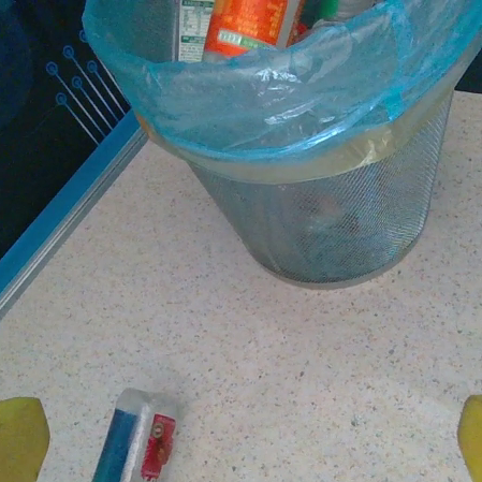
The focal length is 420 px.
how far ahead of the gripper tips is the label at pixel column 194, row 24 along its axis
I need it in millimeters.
Approximately 302 millimeters.

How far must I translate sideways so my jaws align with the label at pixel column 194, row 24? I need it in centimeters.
From here, 4.2 centimeters to the left.

